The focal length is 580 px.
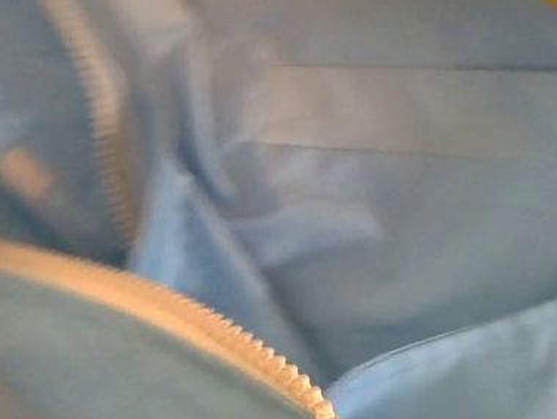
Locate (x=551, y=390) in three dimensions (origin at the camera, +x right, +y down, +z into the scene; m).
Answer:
(0.083, 0.055, 0.166)

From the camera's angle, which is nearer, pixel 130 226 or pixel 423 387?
pixel 423 387

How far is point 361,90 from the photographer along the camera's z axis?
8.74 inches

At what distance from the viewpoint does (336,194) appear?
8.74 inches

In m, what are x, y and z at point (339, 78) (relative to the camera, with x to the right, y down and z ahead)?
(0.024, -0.050, 0.225)

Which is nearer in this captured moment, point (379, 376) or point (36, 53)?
point (379, 376)

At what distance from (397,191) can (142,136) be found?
0.335 feet

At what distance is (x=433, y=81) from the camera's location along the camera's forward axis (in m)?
0.212

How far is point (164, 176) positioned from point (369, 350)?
102 mm

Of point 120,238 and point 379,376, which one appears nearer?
point 379,376

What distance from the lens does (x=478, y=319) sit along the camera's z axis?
0.198 meters

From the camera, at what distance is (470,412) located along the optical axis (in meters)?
0.166

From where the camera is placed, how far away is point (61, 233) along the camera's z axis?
25.0 centimetres

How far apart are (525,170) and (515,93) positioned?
0.027 metres

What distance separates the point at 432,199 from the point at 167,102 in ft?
0.357

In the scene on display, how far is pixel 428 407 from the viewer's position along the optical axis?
0.170m

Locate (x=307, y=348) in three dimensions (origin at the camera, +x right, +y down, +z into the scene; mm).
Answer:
(11, 53, 216)

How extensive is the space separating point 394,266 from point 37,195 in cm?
15.0

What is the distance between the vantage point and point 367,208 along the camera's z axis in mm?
218

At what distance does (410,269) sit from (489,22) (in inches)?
3.61

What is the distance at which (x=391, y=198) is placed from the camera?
0.215 metres
